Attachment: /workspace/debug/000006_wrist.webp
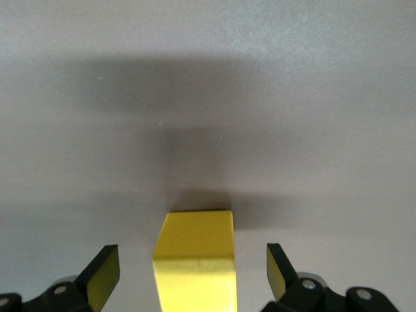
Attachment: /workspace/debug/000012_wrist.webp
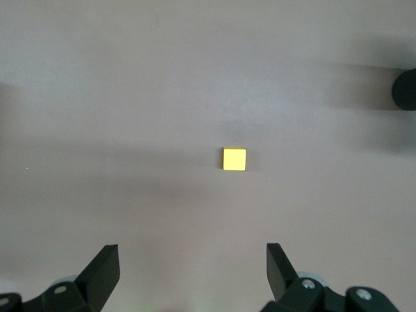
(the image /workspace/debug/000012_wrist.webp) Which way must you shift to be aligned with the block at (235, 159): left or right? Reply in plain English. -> Should be right.
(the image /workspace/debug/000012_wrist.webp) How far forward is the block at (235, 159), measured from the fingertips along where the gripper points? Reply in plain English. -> 16.4 in ahead.
